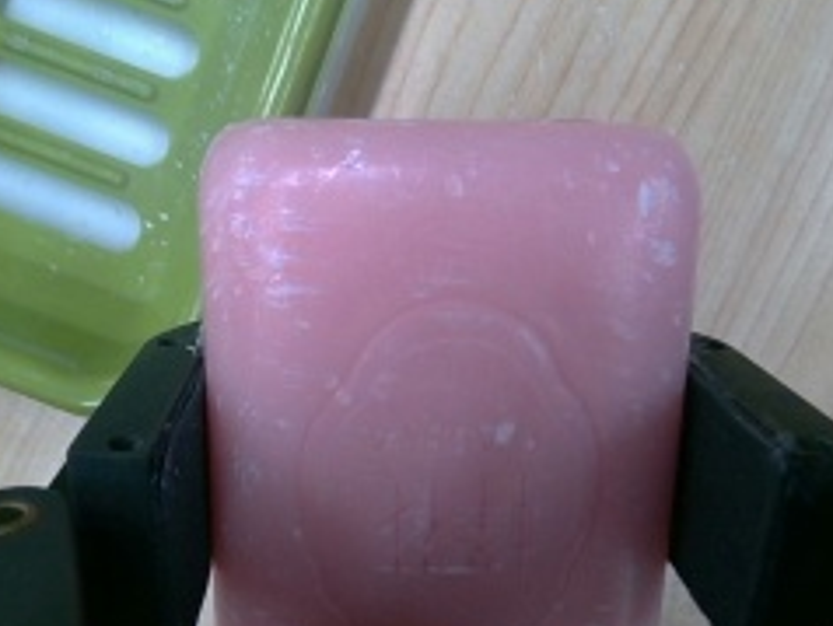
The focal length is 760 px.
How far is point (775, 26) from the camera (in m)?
0.146
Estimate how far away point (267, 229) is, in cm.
6.5
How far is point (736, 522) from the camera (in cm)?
6.9
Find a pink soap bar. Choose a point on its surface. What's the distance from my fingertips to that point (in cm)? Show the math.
Where the fingertips would meet: pixel (418, 418), depth ≈ 11.4 cm
Pink soap bar: pixel (449, 260), depth ≈ 6.5 cm
Forward = object depth - fingertip depth = 6.5 - 11.4 = -4.9 cm
Right of the fingertips ≈ -0.1 cm
Down from the fingertips ≈ -1.7 cm
Total distance = √(forward² + right² + down²) = √((-4.9)² + (-0.1)² + (-1.7)²) = 5.2 cm
